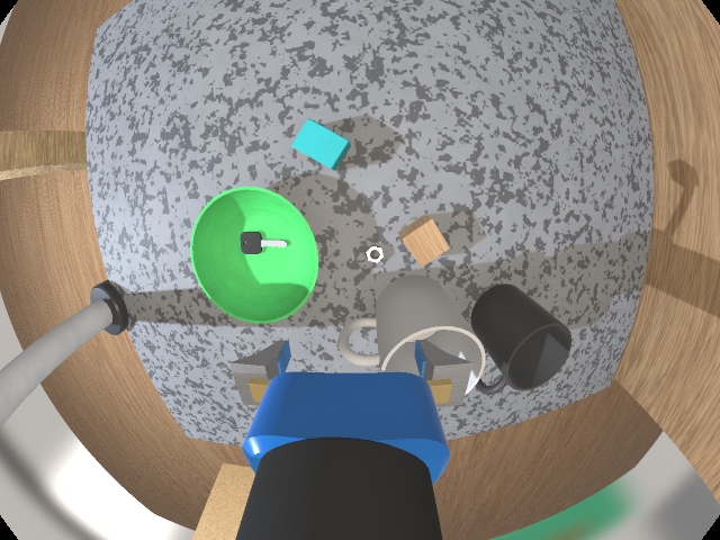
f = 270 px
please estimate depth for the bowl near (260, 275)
Relative to the camera, the bowl near (260, 275) sits at a depth of 0.289 m.
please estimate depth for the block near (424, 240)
Relative to the camera, the block near (424, 240) sits at a depth of 0.245 m.
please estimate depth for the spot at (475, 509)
Relative to the camera, the spot at (475, 509) sits at a depth of 1.673 m.
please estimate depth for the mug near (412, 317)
Relative to the camera, the mug near (412, 317) sits at a depth of 0.207 m.
